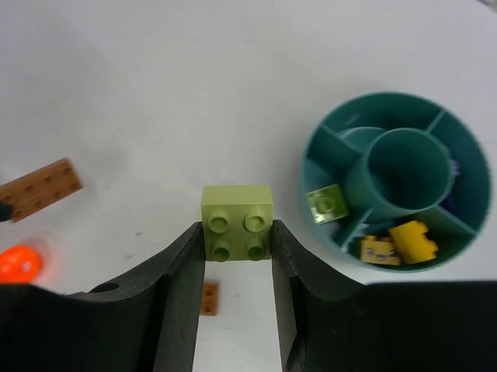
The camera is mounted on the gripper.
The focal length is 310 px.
How broad is the yellow-green brick at pixel (237, 211)?
Answer: 3.1 centimetres
Estimate the real-world distance between the brown lego at pixel (42, 187) and the yellow-green brick at pixel (237, 211).
[A] 21.9 centimetres
[B] 77.3 centimetres
[C] 41.1 centimetres
[D] 11.7 centimetres
Answer: [A] 21.9 centimetres
